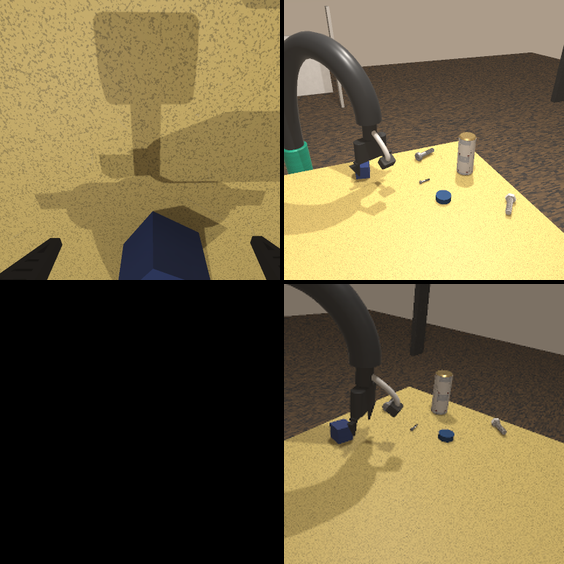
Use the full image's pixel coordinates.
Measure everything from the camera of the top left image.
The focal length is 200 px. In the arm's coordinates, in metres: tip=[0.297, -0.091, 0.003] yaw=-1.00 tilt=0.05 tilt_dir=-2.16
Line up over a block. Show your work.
Block: pixel (162, 268)
Going straight down, the gripper lands at: (155, 182)
Offset right in the image ≈ 0.002 m
Offset up in the image ≈ -0.028 m
Image right, in the arm's axes = (cos(yaw), sin(yaw)) = (cos(-1.00), sin(-1.00)) = (0.540, -0.841)
Image up, in the arm's axes = (-sin(yaw), cos(yaw)) = (0.841, 0.540)
Move = offset right × image right + offset up × image up = 0.002 × (0.540, -0.841) + (-0.028) × (0.841, 0.540) = (-0.022, -0.017) m
New position = tip + move = (0.297, -0.091) + (-0.022, -0.017) = (0.275, -0.108) m
Length of the move = √((-0.022)² + (-0.017)²) = 0.028 m
Lined up before the move (within 0.02 m)? 0.028 ≥ 0.02, so no
